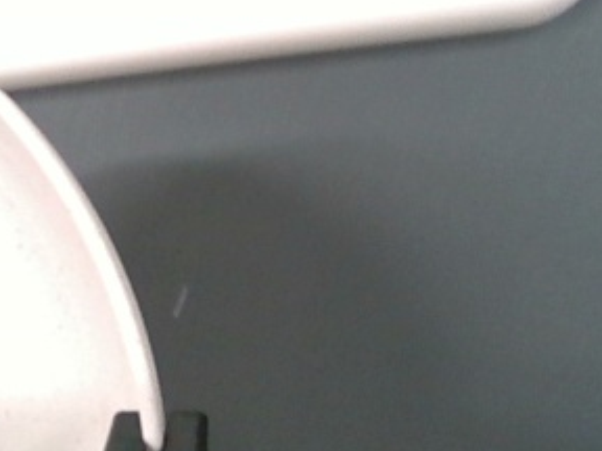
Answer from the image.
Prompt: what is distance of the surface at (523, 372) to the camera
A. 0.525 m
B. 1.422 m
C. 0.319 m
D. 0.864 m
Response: C. 0.319 m

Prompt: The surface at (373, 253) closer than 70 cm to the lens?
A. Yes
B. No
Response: A. Yes

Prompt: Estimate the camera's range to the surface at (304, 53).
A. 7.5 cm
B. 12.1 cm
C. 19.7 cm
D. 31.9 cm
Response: D. 31.9 cm

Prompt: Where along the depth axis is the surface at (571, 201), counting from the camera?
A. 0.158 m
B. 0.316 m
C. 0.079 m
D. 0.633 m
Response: B. 0.316 m

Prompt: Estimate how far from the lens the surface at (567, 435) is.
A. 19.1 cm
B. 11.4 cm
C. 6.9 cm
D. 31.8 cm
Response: D. 31.8 cm

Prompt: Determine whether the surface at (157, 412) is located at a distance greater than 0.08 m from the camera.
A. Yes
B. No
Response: A. Yes

